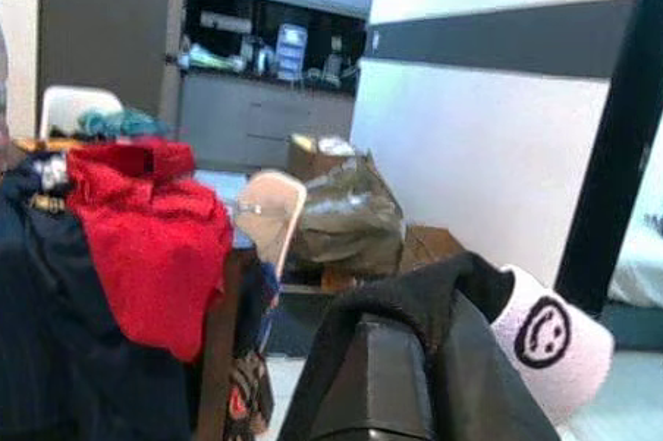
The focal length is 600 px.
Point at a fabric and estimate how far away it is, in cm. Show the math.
Pixel: (157, 227)
Edges: (98, 269), (227, 217)
Size in pixels = √((227 - 98)² + (269 - 217)²) = 139 px
Actual size ≈ 17.3 cm
Distance from the camera = focal length · actual size / size in pixels = 600 · 17.3 / 139 = 74.7 cm
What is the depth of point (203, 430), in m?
0.832
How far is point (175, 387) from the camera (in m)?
0.751
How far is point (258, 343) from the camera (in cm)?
90.6
